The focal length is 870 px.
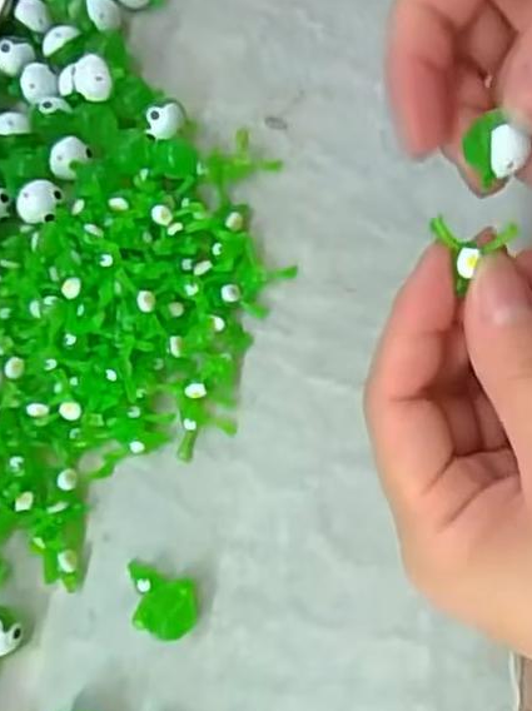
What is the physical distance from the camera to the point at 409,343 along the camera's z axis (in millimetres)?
195

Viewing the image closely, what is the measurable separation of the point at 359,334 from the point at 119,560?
10.4 cm

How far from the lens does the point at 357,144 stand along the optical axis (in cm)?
30.1

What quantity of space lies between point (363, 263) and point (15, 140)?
12.6 centimetres

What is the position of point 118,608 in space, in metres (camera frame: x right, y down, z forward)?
(-0.045, 0.077, 0.274)

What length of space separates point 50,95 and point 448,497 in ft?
0.652

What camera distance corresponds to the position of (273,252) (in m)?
0.295

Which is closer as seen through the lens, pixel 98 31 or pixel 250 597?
pixel 250 597

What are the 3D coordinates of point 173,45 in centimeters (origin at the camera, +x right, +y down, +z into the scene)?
(-3.4, -11.4, 31.5)

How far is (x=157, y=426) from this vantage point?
0.281m

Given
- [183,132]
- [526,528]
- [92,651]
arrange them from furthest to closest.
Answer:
[183,132] → [92,651] → [526,528]

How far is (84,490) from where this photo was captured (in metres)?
0.280

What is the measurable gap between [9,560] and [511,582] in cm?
16.2

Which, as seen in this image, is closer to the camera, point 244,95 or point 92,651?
point 92,651

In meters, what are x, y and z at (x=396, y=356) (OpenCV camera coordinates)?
(0.029, 0.000, 0.196)

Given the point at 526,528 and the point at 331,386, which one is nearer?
the point at 526,528

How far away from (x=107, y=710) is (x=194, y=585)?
4.4cm

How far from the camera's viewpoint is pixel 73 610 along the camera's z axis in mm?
276

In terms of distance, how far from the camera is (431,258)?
196mm

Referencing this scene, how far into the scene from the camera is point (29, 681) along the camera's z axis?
27.2cm

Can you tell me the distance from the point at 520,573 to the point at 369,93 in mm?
187

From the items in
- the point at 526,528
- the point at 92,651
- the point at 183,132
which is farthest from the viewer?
the point at 183,132

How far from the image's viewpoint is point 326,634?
0.271 meters
